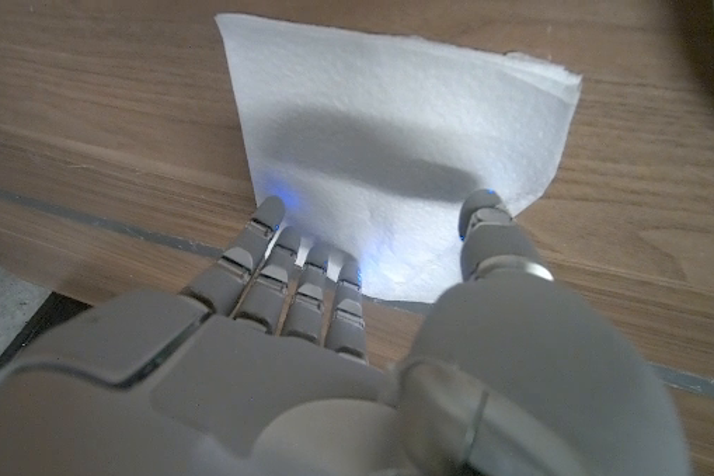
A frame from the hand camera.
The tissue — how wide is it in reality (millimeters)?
Around 148mm.

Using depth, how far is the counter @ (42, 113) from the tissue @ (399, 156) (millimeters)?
Around 241mm.

